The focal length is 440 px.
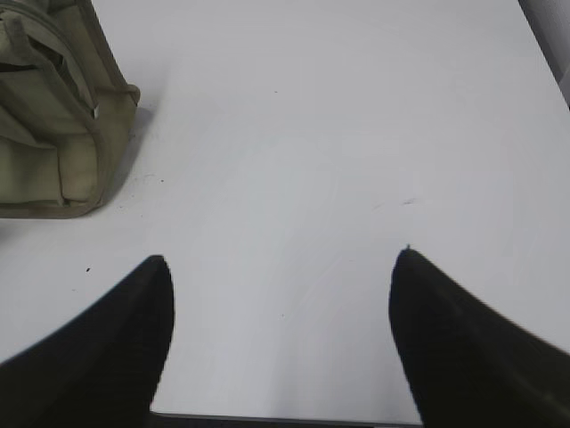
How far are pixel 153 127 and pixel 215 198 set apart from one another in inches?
4.79

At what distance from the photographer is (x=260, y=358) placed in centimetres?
32.8

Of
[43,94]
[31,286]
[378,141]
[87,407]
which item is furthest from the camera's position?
[378,141]

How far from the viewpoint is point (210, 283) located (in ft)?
1.20

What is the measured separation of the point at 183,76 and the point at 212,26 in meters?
0.10

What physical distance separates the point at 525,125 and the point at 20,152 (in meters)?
0.48

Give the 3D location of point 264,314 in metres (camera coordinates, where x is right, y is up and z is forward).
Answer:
(-0.018, -0.092, 0.348)

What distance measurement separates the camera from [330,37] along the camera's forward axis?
0.56 meters

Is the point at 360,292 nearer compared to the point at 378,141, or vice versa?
the point at 360,292

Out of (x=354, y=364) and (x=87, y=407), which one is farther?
(x=354, y=364)

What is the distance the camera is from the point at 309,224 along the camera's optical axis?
0.40 m

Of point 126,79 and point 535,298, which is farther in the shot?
point 126,79

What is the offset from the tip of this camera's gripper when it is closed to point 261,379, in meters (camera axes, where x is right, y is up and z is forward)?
(-0.017, -0.106, 0.198)

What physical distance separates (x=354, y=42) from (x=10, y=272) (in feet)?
1.47

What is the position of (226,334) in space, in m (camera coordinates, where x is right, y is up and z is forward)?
(-0.047, -0.106, 0.339)

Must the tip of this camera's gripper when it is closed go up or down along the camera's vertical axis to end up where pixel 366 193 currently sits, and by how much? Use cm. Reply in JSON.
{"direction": "up", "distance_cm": 3.0}

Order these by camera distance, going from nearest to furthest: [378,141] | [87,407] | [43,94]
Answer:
[87,407] → [43,94] → [378,141]

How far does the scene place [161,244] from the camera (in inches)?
15.27

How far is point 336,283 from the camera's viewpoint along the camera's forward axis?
0.36 m

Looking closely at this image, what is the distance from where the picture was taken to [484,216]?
15.56 inches

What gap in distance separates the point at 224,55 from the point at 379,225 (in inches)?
11.70

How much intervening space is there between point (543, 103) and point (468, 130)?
0.10 m

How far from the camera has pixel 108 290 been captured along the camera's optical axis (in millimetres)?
364

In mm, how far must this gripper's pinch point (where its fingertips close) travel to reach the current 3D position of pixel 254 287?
246

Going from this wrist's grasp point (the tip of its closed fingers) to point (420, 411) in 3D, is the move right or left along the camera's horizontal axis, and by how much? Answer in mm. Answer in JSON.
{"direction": "right", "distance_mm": 32}

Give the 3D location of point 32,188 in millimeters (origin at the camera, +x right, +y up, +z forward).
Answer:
(-225, 8, 390)

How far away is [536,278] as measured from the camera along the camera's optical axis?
359 mm
